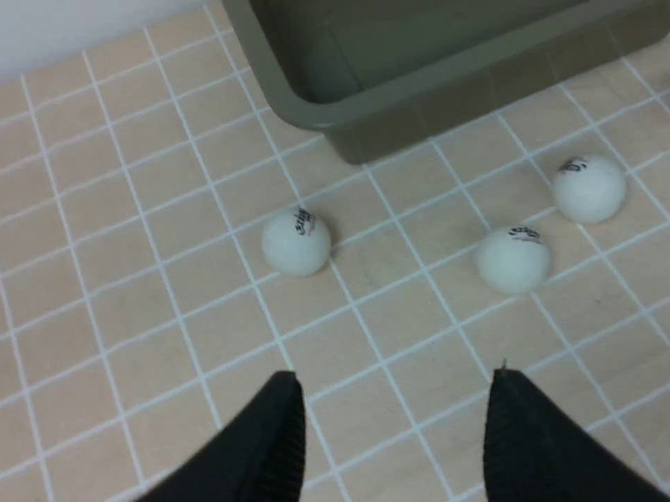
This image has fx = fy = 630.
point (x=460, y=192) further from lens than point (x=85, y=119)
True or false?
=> false
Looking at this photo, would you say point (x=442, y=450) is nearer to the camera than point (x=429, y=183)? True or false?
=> true
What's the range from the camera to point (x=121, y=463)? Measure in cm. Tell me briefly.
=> Roughly 35.3 cm.
